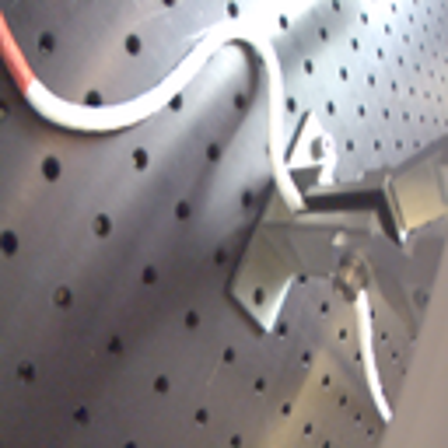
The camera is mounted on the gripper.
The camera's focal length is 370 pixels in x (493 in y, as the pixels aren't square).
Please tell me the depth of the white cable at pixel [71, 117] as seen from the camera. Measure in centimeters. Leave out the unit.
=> 11.8
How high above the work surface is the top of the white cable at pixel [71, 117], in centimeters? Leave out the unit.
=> 2.3
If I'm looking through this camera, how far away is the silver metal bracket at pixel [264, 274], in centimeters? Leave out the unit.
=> 17.5
